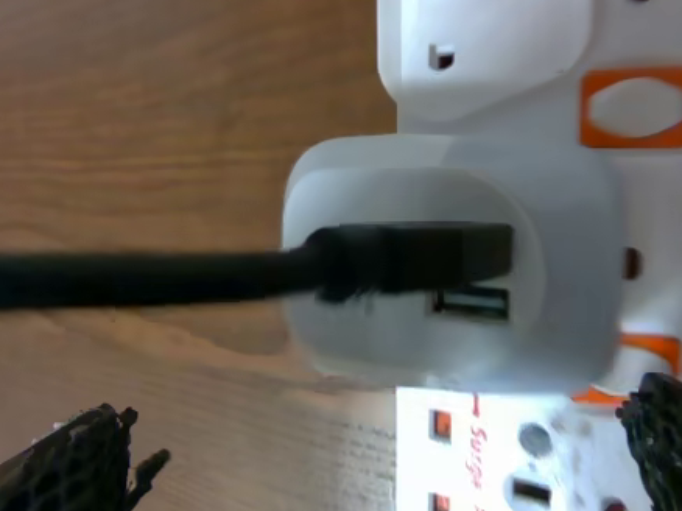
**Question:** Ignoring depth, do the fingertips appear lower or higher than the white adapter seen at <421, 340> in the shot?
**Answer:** lower

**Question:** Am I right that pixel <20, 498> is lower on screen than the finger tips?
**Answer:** yes

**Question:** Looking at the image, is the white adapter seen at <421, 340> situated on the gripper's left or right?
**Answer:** right

